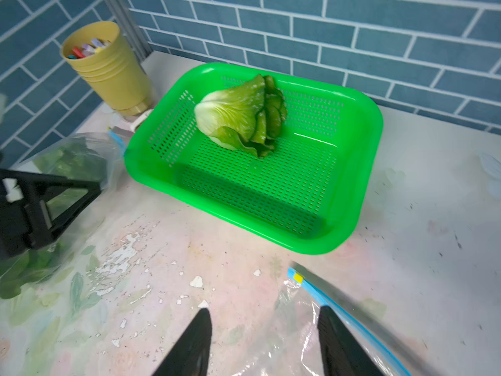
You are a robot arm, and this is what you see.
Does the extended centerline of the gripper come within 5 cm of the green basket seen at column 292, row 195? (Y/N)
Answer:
N
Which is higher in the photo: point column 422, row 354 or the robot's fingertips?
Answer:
The robot's fingertips are higher in the photo.
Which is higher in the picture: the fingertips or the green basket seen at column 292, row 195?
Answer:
In the picture, the green basket seen at column 292, row 195 appears higher than the fingertips.
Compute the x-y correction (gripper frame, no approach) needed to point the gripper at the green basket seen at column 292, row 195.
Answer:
Go 5.9 cm right and 8.5 cm down.
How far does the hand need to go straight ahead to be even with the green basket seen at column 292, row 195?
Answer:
Roughly 28.4 cm ahead of the tips.
